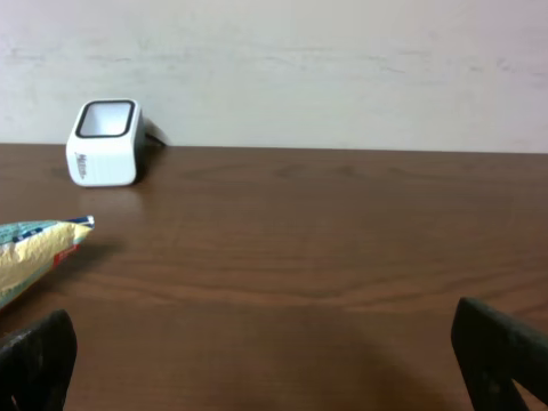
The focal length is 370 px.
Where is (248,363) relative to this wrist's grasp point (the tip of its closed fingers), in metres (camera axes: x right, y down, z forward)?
(-0.014, 0.080, 0.172)

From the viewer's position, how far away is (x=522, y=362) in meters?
0.074

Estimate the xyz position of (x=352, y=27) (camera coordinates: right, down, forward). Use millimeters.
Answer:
(107, -244, 511)

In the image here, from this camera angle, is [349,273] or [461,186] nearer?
[349,273]

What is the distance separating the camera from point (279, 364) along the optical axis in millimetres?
267

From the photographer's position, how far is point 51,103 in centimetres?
57.7

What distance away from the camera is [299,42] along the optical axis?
52.2cm

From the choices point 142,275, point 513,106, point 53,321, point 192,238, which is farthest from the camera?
point 513,106

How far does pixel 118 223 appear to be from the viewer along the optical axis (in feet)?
1.365

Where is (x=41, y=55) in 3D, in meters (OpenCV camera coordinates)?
(-0.352, -0.227, 0.538)

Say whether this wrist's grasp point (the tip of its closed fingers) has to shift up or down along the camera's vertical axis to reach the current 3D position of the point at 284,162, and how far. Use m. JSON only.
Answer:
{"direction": "up", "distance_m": 0.099}

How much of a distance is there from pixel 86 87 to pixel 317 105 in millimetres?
362

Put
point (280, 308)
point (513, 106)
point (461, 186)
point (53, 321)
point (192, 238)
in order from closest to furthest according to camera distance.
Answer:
point (53, 321)
point (280, 308)
point (192, 238)
point (461, 186)
point (513, 106)

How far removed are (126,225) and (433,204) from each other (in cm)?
36.6

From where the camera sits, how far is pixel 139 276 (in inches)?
13.42

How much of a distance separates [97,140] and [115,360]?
0.968ft

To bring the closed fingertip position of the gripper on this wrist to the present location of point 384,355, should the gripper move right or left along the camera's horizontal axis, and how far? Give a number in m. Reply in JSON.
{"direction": "right", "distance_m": 0.085}

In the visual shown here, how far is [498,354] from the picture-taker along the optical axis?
81 millimetres

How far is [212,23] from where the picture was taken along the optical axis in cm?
51.1

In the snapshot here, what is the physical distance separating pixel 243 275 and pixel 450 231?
0.769ft

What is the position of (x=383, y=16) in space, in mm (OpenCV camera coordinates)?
(146, -255, 503)

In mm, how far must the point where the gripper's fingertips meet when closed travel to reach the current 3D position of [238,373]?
186

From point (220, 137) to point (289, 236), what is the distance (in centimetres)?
26.9

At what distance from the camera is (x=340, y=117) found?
0.579 metres

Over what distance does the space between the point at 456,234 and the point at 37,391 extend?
1.351 feet

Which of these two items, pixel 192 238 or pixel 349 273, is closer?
pixel 349 273

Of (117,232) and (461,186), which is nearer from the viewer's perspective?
(117,232)
